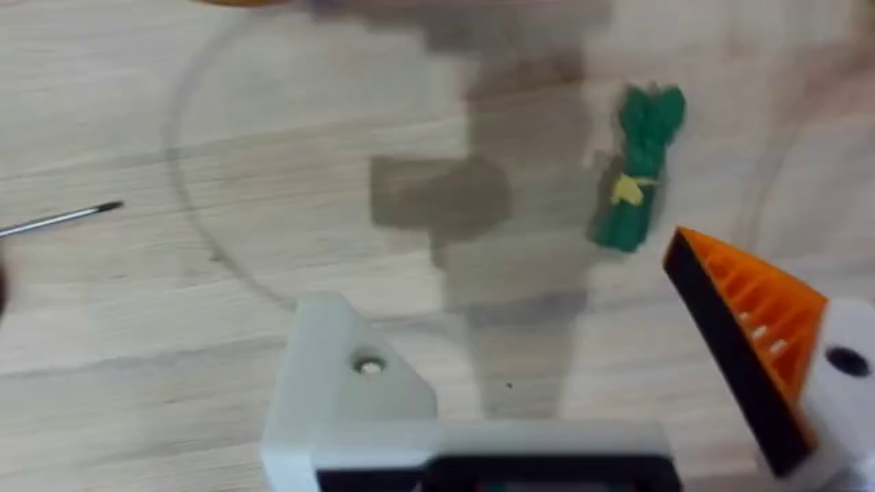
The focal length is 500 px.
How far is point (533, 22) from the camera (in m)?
0.30
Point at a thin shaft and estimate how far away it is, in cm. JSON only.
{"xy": [62, 219], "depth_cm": 33.2}
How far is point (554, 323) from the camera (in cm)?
34.5
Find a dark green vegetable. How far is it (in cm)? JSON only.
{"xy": [636, 171], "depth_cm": 30.8}
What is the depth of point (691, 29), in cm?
30.0
